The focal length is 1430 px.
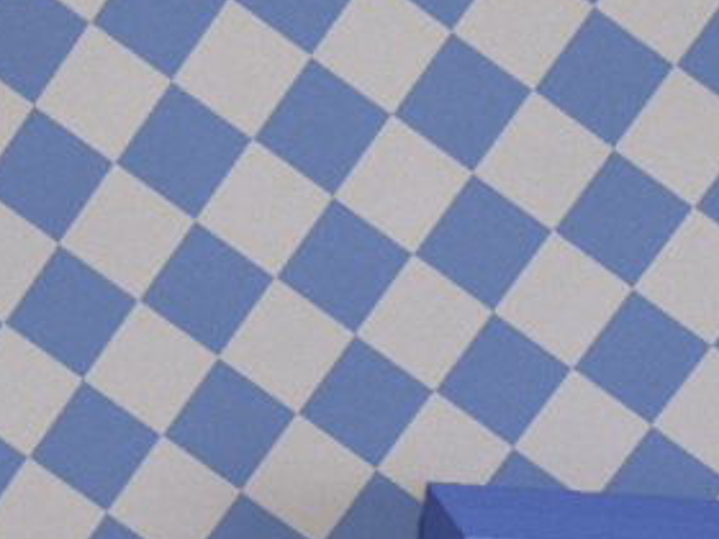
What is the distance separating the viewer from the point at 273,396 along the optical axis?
0.20 m

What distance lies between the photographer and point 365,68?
7.87 inches

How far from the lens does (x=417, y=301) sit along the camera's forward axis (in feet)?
0.66

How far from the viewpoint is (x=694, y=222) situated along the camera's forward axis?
0.670 ft

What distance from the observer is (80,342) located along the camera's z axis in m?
0.20

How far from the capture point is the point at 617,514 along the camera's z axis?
0.617 ft

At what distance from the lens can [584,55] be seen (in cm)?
20.2

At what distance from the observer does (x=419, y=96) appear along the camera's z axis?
0.658ft
